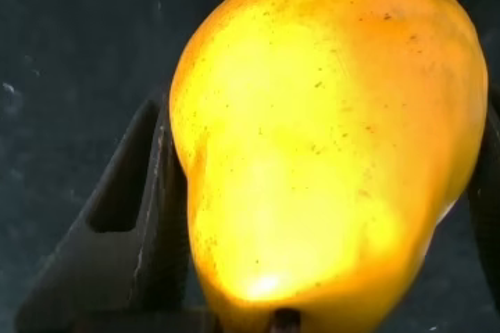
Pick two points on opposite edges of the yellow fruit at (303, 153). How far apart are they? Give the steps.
Physical size ~ 5.9 cm
Endpoints: (186, 173), (483, 124)
Apparent size = sqrt((483 - 186)**2 + (173 - 124)**2) = 301 px
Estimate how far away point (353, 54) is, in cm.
7.5
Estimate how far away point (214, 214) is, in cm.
7.2
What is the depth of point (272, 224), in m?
0.066
